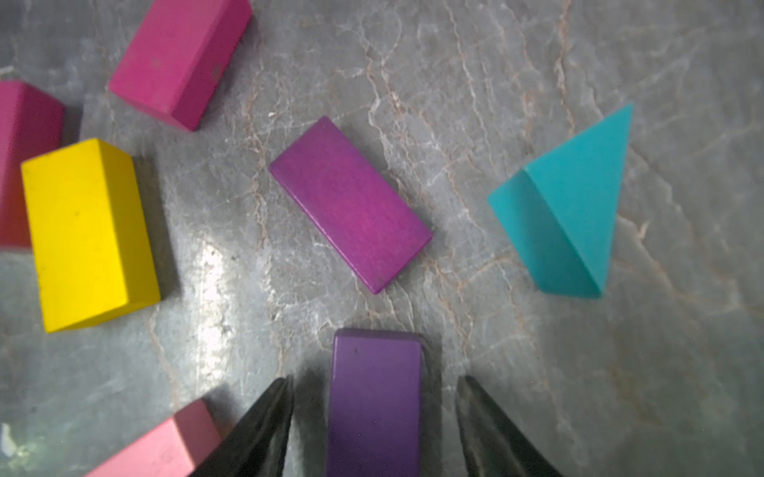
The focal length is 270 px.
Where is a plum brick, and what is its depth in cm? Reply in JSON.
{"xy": [350, 202], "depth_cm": 9.5}
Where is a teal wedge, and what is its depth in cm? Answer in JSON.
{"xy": [571, 206], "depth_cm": 7.8}
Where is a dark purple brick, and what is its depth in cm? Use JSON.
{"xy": [375, 405], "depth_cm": 8.6}
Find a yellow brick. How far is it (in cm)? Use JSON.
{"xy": [89, 235], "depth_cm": 9.4}
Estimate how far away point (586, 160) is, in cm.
8.0
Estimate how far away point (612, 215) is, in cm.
7.8
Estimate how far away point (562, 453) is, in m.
0.096
